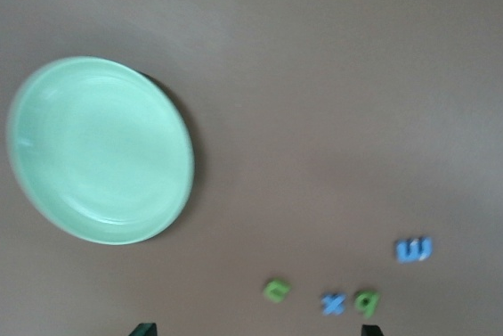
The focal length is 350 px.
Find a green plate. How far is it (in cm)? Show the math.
Position in the image: (101, 151)
Opposite edges: (28, 79), (171, 222)
Span in pixels = sqrt((171 - 28)**2 + (222 - 79)**2) = 202 px
Actual span ~ 20.1 cm
Distance from the camera = focal length * actual span / span in pixels = 350 * 20.1 / 202 = 34.8 cm
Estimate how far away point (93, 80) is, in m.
0.361
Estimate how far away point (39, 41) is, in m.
0.359
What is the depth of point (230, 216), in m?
0.404
